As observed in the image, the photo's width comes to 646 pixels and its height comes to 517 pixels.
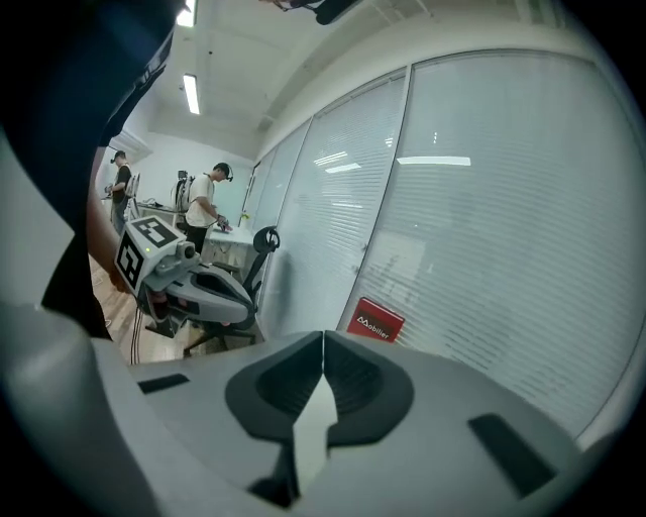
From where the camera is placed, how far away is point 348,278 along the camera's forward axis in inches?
26.95

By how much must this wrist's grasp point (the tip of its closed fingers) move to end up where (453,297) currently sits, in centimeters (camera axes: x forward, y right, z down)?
(25.3, 38.9, 6.8)

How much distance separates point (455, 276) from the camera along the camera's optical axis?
364 millimetres

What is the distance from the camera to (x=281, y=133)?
1.979 metres

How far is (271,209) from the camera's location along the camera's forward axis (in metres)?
1.710

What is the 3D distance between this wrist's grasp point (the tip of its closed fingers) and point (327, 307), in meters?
0.700

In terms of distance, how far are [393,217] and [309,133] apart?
51.50 inches

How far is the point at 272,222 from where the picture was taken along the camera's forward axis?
1607 mm

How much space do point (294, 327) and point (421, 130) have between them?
1313 mm

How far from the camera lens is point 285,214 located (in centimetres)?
135.6

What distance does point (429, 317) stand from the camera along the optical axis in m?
0.405

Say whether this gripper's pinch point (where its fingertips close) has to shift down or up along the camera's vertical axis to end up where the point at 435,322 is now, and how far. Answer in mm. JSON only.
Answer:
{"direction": "down", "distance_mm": 152}

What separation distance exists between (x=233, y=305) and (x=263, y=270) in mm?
1475

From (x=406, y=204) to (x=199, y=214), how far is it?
2061 millimetres

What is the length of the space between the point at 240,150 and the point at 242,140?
0.917ft

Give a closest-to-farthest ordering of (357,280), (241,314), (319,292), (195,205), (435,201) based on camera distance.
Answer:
1. (241,314)
2. (435,201)
3. (357,280)
4. (319,292)
5. (195,205)

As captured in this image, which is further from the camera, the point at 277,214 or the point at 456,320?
the point at 277,214

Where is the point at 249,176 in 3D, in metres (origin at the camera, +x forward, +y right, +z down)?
(3.286, -1.811, -1.970)

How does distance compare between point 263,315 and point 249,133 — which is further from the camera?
point 249,133

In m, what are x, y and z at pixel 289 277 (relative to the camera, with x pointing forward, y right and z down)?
(1.138, -0.261, 0.160)

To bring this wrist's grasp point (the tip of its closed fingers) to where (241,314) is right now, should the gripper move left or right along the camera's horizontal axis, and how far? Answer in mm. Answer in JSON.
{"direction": "left", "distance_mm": 91}

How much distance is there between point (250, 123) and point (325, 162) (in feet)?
12.382

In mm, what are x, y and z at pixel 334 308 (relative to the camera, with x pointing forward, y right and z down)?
(731, 55, 259)

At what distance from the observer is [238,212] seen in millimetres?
3336

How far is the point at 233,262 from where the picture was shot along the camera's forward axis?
198.9 cm

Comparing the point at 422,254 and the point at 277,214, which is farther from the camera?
the point at 277,214

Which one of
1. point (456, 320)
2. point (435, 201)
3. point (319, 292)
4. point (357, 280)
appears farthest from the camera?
point (319, 292)
